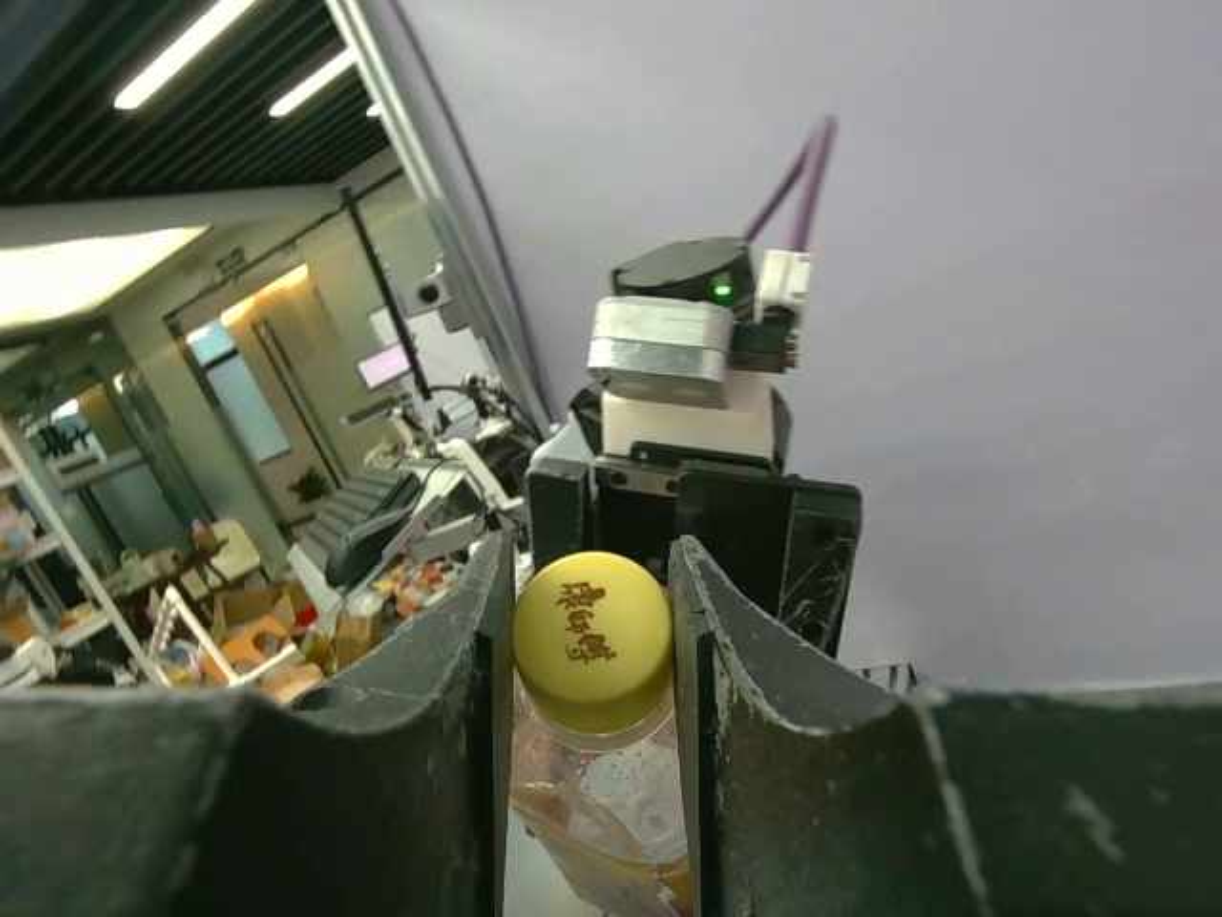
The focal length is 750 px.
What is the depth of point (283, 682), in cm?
280.7
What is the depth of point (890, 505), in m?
0.754
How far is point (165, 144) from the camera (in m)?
3.828
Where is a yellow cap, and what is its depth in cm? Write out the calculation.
Position in the image: (592, 619)
Edges: (593, 553), (593, 734)
Span in pixels = 734 - 553 = 181 px
Actual span ≈ 3.0 cm
Distance from the camera = focal length · actual span / span in pixels = 750 · 3.0 / 181 = 12.4 cm
